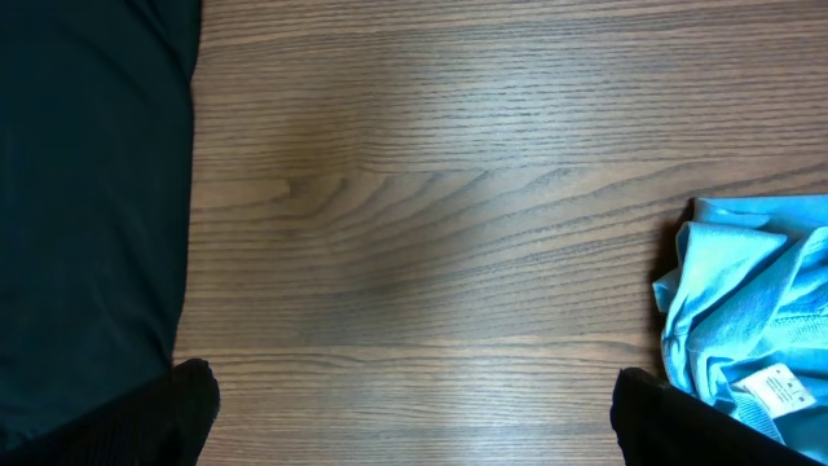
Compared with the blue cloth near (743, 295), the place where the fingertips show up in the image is lower.
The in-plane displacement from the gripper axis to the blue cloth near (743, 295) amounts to 212 mm right and 81 mm down.
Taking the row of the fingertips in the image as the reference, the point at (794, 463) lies below it.
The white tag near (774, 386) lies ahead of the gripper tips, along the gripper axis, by 143 mm.
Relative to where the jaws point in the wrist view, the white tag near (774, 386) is 150 mm down.
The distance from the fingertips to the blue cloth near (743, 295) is 274 mm.
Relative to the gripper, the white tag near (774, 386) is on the right.
